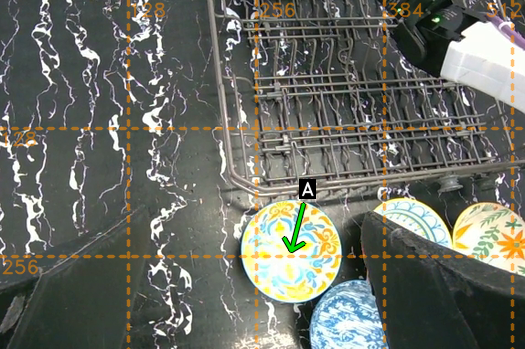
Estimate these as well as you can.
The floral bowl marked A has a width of 12.2 cm.
